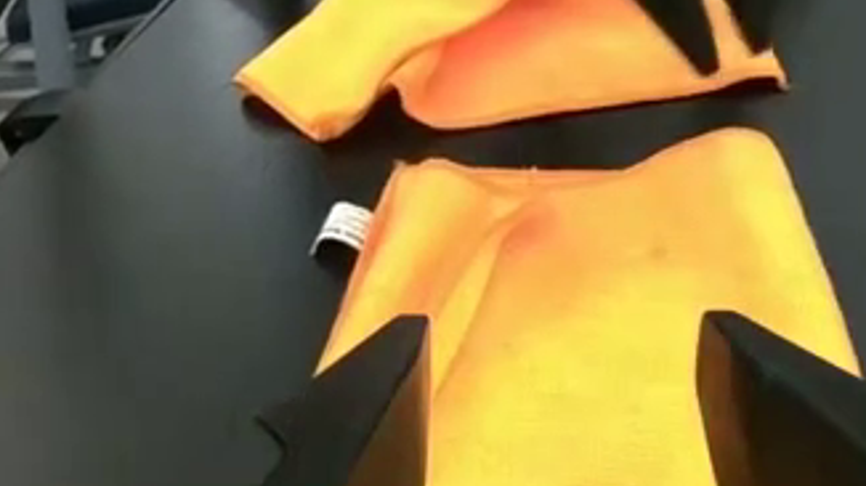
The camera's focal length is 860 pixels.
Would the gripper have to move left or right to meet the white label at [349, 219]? left
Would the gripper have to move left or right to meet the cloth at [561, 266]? right
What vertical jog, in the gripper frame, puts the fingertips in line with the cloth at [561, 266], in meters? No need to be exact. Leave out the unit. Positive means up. -0.07
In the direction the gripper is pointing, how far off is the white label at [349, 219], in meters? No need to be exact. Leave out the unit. 0.21
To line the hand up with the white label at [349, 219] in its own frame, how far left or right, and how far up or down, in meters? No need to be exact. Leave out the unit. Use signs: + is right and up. (-0.06, -0.07)
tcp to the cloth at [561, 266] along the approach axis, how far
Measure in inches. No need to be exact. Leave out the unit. 7
